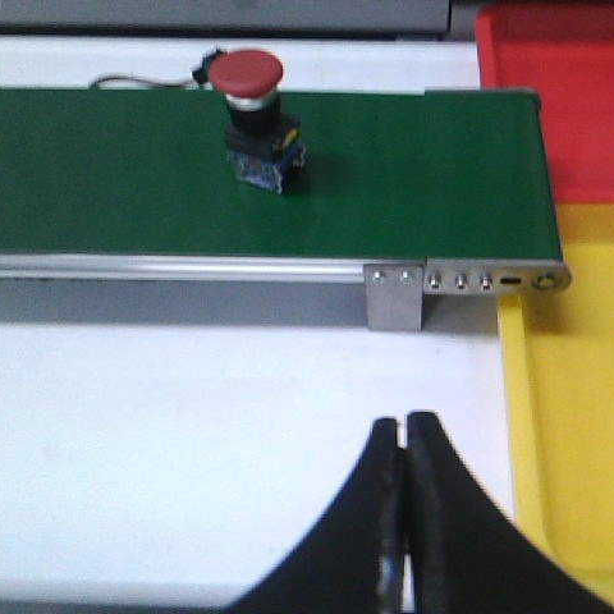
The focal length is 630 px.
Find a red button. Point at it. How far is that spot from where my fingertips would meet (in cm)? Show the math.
Where the fingertips would meet: at (415, 465), depth ≈ 11.7 cm
Red button: at (246, 73), depth ≈ 33.1 cm
Forward = object depth - fingertip depth = 33.1 - 11.7 = 21.4 cm
Right of the fingertips ≈ -8.3 cm
Down from the fingertips ≈ -14.6 cm
Distance = √(forward² + right² + down²) = √(21.4² + (-8.3)² + (-14.6)²) = 27.2 cm
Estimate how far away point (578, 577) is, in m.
0.300
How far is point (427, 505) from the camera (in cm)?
8.2
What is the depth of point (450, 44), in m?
0.579
